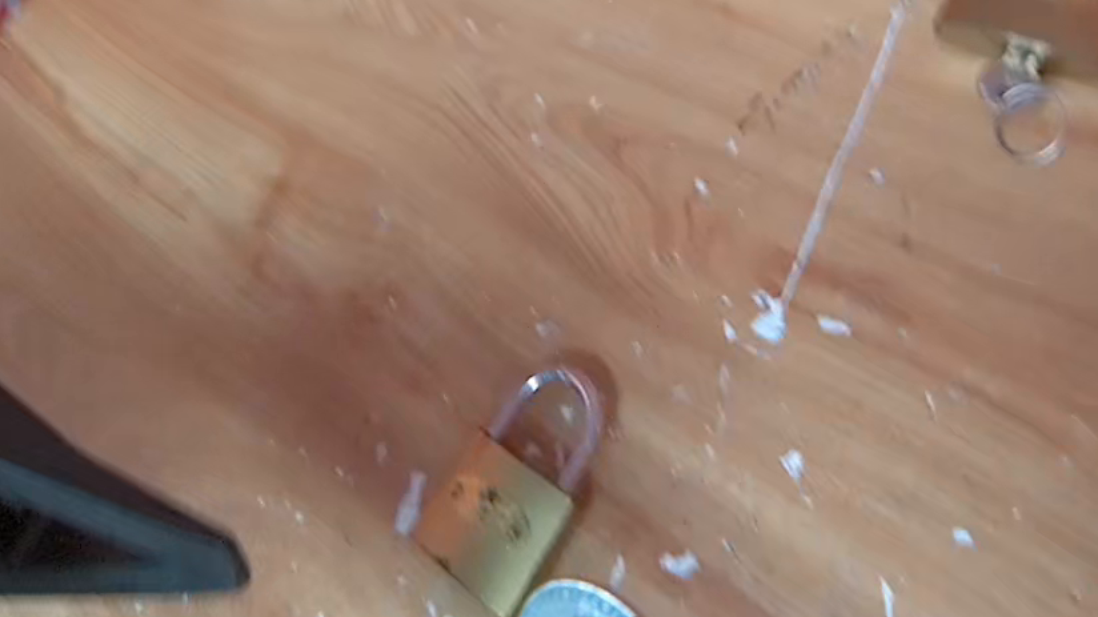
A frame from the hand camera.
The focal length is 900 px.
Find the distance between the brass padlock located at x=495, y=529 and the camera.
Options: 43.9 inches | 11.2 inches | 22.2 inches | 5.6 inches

11.2 inches

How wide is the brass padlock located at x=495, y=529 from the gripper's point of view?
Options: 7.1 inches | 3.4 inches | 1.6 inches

1.6 inches

